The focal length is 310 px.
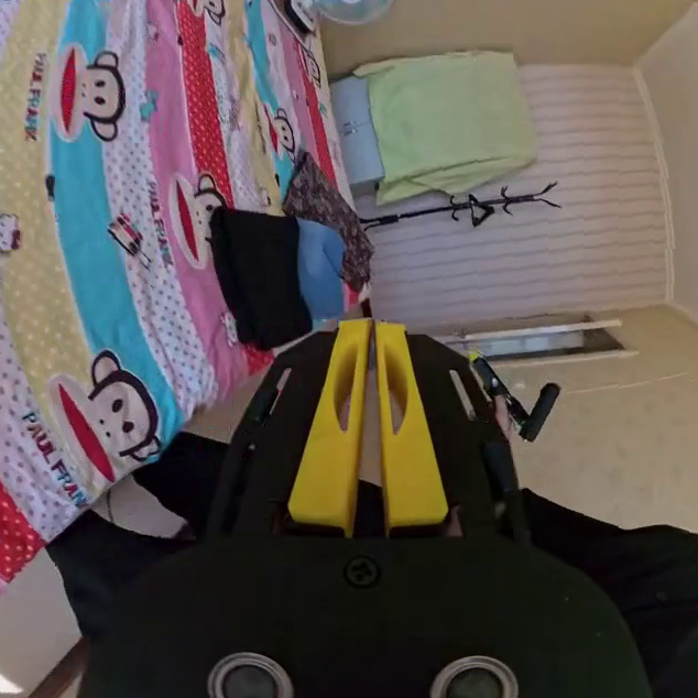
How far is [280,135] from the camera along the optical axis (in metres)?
0.858

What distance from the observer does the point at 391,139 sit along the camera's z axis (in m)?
1.862

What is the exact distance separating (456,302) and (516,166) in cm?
119.6

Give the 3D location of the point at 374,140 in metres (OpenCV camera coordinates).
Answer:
(0.159, -1.481, 1.904)

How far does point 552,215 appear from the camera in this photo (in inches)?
76.65

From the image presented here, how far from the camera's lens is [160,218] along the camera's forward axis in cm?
51.3

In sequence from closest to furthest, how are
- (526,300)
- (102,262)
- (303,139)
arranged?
(102,262), (303,139), (526,300)

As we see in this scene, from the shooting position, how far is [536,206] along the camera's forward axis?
1.964 meters

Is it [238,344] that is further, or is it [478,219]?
[478,219]

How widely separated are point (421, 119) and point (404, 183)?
1.624 feet

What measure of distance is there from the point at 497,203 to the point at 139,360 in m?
2.431

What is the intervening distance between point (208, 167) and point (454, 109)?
1.971m

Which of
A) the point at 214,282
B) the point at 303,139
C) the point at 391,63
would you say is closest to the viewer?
the point at 214,282

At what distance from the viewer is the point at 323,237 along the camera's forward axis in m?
1.012

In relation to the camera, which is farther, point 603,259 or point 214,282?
point 603,259

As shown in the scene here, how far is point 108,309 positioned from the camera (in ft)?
1.365

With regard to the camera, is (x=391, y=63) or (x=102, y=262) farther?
(x=391, y=63)

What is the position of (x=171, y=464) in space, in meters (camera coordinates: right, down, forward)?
(-0.404, 0.261, 0.617)

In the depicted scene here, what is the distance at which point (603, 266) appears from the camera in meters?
1.935

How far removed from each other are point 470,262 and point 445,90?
1.349 metres

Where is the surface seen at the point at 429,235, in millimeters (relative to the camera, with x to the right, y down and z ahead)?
(650, -923, 2354)

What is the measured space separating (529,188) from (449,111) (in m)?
0.850

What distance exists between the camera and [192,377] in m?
0.557
